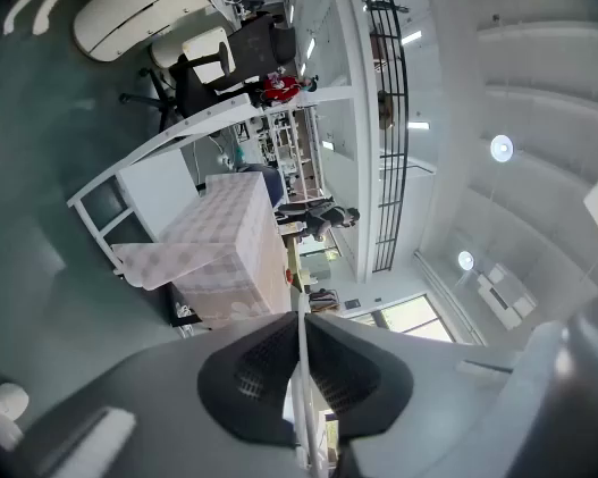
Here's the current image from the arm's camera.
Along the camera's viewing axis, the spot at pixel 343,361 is 7.1 cm out.
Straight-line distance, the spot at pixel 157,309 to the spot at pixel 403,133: 477.1 cm.
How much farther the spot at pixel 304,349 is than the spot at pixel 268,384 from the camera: 2.2 cm.
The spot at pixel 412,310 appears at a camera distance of 450.3 cm.
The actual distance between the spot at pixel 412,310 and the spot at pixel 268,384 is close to 602.9 cm.
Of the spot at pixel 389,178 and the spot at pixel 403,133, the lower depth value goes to the spot at pixel 403,133.
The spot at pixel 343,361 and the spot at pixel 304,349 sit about 3.5 cm from each other.
